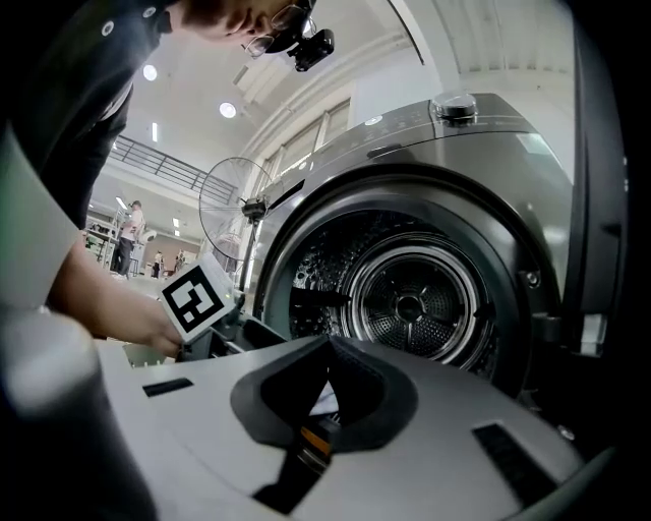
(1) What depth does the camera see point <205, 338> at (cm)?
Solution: 12.0 cm.
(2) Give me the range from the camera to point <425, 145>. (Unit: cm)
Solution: 13.6 cm.
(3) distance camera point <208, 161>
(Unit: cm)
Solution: 329.7 cm.
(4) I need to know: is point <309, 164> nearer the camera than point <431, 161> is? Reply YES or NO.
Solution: NO.
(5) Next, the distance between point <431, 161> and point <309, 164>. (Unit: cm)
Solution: 25.2 cm.
